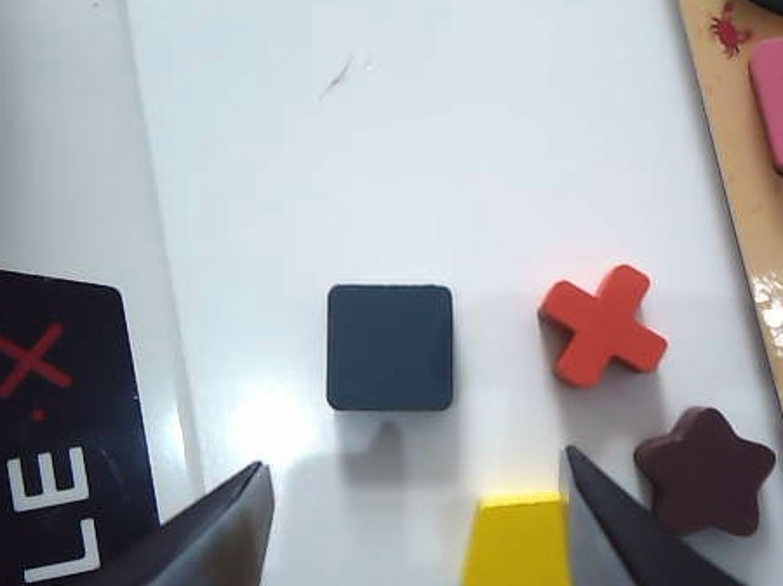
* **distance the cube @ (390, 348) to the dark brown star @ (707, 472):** 9 centimeters
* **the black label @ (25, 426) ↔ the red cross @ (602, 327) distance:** 19 centimeters
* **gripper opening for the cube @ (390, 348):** 3 centimeters
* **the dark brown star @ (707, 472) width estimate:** 3 centimeters
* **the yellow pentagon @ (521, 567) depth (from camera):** 21 centimeters
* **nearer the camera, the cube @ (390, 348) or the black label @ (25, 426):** the cube
